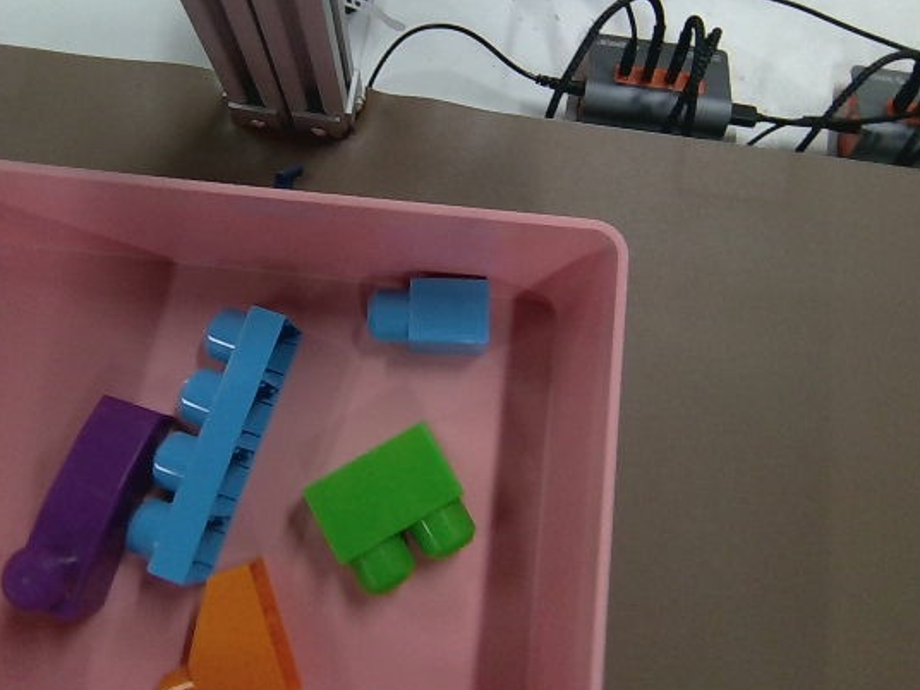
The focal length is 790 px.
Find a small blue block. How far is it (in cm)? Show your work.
Position in the image: (436, 316)
Edge pixels: (368, 315), (488, 315)
Size in pixels = 488 - 368 = 120 px
Real size ~ 5.9 cm
Distance = focal length * real size / size in pixels = 790 * 5.9 / 120 = 38.8 cm
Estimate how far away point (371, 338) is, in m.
0.40
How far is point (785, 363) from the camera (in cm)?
39.7
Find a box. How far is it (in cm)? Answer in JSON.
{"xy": [18, 290], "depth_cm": 41.8}
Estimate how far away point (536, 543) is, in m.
0.38
